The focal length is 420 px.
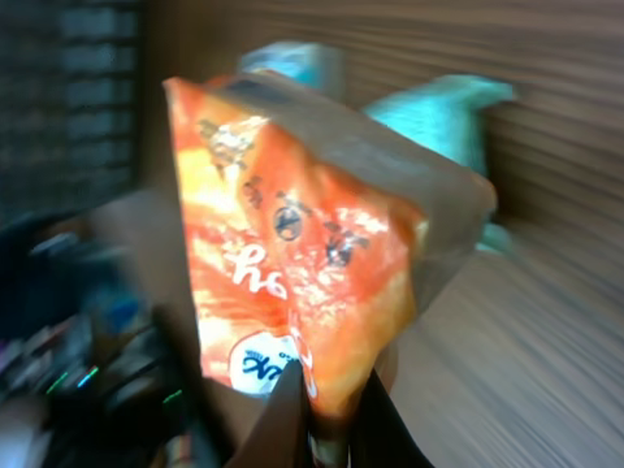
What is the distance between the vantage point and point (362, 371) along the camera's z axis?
2.95 inches

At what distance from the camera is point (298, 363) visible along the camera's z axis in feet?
0.304

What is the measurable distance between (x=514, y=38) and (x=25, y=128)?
479 mm

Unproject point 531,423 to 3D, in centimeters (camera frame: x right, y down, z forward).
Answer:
(10.1, 8.8, 18.7)

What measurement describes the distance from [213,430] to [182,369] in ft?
0.278

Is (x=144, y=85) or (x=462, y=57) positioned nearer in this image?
(x=462, y=57)

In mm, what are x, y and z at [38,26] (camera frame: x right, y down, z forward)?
(-264, -201, 424)

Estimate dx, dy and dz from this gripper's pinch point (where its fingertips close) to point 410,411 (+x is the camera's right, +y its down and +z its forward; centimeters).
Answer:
(5.2, 7.2, 15.4)

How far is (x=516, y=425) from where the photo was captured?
0.194 metres

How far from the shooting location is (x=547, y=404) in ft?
0.592

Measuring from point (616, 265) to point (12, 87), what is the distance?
525mm

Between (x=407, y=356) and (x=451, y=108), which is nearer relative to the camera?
(x=451, y=108)

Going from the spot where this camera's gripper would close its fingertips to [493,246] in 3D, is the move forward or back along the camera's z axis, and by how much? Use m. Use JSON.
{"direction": "forward", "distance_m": 0.102}

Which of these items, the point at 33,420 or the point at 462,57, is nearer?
the point at 462,57

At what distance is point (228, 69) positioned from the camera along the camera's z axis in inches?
16.00

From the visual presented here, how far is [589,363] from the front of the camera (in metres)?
0.165

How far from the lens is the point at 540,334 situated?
0.181 metres

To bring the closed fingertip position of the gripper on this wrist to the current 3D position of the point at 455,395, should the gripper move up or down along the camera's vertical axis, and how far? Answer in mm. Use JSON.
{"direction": "down", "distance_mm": 52}

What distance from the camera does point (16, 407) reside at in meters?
0.394

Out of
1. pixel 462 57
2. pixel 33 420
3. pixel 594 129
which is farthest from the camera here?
pixel 33 420

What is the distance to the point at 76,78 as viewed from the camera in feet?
1.531

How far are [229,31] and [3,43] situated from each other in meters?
0.214

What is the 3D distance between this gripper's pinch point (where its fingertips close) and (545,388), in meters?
0.135

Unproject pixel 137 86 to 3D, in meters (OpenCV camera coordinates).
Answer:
(-0.206, -0.175, 0.513)

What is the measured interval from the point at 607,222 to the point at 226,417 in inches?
16.40

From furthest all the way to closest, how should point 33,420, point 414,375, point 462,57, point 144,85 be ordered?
point 144,85 > point 33,420 > point 414,375 > point 462,57

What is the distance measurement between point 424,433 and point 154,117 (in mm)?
479
